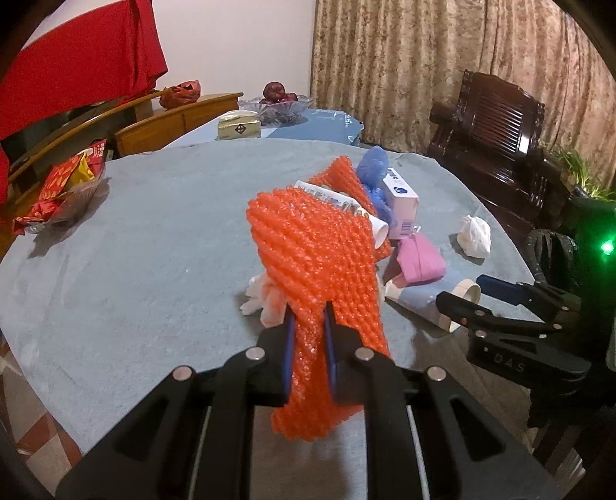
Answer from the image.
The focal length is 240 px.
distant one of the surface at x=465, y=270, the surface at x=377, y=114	the surface at x=377, y=114
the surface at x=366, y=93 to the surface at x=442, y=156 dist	127.5 centimetres
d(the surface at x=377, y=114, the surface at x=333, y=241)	232.9 centimetres
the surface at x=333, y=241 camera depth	13.9 centimetres
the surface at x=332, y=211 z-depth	15.4 centimetres
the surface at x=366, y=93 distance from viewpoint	186.5 centimetres
